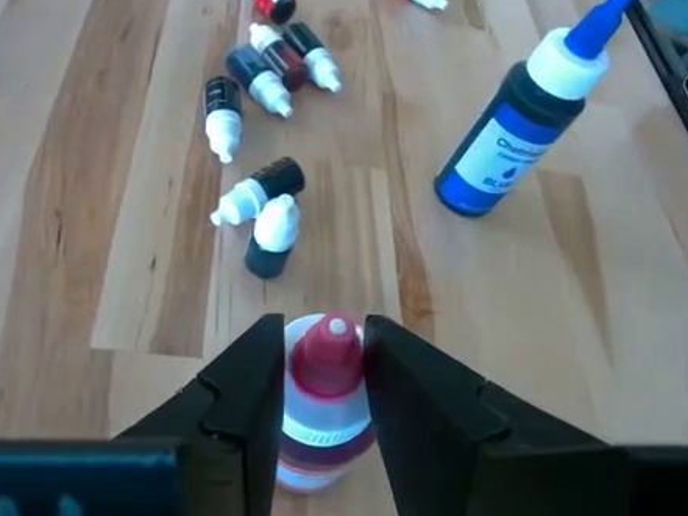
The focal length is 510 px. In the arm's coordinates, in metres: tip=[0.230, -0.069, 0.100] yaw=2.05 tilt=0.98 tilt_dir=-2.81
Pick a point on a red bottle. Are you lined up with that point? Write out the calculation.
Red bottle: at (320, 378)
Going straight down, the gripper lands at: (332, 341)
Offset right in the image ≈ -0.004 m
Offset up in the image ≈ -0.009 m
Image right, in the arm's axes = (cos(yaw), sin(yaw)) = (cos(2.05), sin(2.05)) = (-0.461, 0.887)
Image up, in the arm's axes = (-sin(yaw), cos(yaw)) = (-0.887, -0.461)
Move = offset right × image right + offset up × image up = -0.004 × (-0.461, 0.887) + (-0.009) × (-0.887, -0.461) = (0.010, 0.001) m
New position = tip + move = (0.230, -0.069) + (0.010, 0.001) = (0.240, -0.068) m
Distance to move = √(0.010² + 0.001²) = 0.010 m
Lined up (within 0.02 m)? 0.010 < 0.02, so yes
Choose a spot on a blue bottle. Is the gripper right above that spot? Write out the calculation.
Blue bottle: at (517, 117)
Going straight down, the gripper lands at: (332, 341)
Offset right in the image ≈ 0.095 m
Offset up in the image ≈ 0.124 m
Image right, in the arm's axes = (cos(yaw), sin(yaw)) = (cos(2.05), sin(2.05)) = (-0.461, 0.887)
Image up, in the arm's axes = (-sin(yaw), cos(yaw)) = (-0.887, -0.461)
Move = offset right × image right + offset up × image up = 0.095 × (-0.461, 0.887) + 0.124 × (-0.887, -0.461) = (-0.154, 0.027) m
New position = tip + move = (0.230, -0.069) + (-0.154, 0.027) = (0.076, -0.042) m
Distance to move = √((-0.154)² + 0.027²) = 0.156 m
Lined up (within 0.02 m)? 0.156 ≥ 0.02, so no
